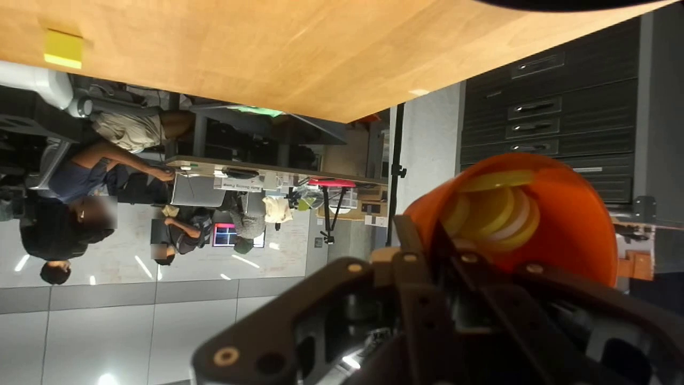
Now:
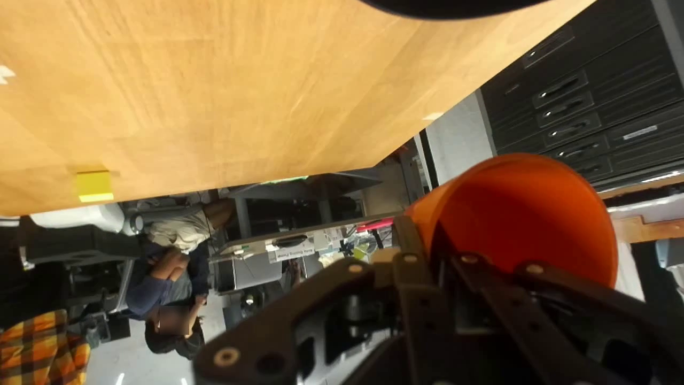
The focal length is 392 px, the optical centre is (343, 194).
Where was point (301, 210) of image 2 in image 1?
[259, 146]
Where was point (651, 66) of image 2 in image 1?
[617, 113]
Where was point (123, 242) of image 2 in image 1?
[64, 121]
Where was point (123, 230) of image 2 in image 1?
[68, 109]
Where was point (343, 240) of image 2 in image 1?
[292, 188]
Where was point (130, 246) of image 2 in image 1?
[70, 127]
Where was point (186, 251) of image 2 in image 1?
[130, 152]
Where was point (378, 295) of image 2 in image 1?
on the gripper
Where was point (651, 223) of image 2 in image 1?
hidden
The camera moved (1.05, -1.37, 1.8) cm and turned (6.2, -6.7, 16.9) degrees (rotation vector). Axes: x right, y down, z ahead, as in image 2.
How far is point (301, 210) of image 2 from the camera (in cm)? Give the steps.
Same point in image 1: (259, 146)
Lens distortion: small
Without the rotation = (259, 146) rotated by (-6.2, 6.7, -16.9) degrees = (302, 208)
Disparity in y = 208 - 210 = -2 px, too small to triangulate
Estimated depth: about 312.7 cm
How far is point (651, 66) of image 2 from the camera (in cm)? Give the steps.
Same point in image 1: (617, 113)
Lens distortion: small
Without the rotation = (617, 113) rotated by (-6.2, 6.7, -16.9) degrees = (649, 64)
Disparity in x = 649 - 651 = -2 px, too small to triangulate
Estimated depth: about 116.9 cm
